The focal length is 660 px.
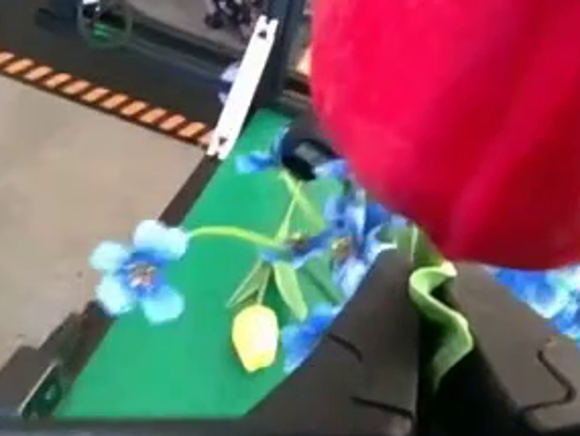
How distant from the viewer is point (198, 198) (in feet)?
2.055

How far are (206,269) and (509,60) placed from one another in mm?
512

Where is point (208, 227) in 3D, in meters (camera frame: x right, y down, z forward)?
(-0.071, 0.007, 0.602)

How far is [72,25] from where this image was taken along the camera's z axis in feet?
2.537

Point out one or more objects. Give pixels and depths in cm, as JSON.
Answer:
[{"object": "green stem", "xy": [440, 320], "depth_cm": 8.2}]

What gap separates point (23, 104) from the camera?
6.522 ft

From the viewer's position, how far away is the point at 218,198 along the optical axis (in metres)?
0.631

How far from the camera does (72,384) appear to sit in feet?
1.535

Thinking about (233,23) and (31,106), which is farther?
(233,23)

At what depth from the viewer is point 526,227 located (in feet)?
0.248

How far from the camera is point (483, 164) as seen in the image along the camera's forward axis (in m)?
0.072

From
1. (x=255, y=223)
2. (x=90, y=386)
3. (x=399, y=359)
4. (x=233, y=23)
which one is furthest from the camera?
(x=233, y=23)

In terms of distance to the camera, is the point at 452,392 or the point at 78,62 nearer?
the point at 452,392

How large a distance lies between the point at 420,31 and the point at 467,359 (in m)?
0.038

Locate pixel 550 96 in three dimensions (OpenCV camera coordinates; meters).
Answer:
(0.027, -0.013, 0.066)

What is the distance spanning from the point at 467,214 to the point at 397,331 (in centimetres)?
1.6

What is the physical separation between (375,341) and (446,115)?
0.085ft

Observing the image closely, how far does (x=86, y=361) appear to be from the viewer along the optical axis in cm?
48.4
